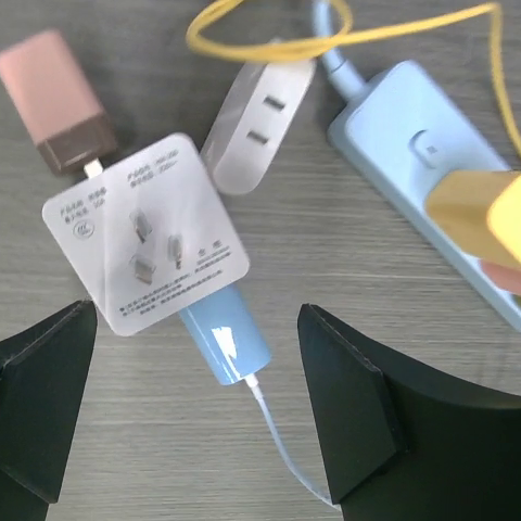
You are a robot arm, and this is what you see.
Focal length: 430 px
### If the items were listed from top to bottom as they appear in the image, would the light blue plug come before the white adapter cube at <143, 230>? Return JSON.
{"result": "no"}

### In image coordinates where y increases downward, which object has the bigger y value: the white adapter cube at <143, 230> or the light blue plug? Return JSON.
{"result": "the light blue plug"}

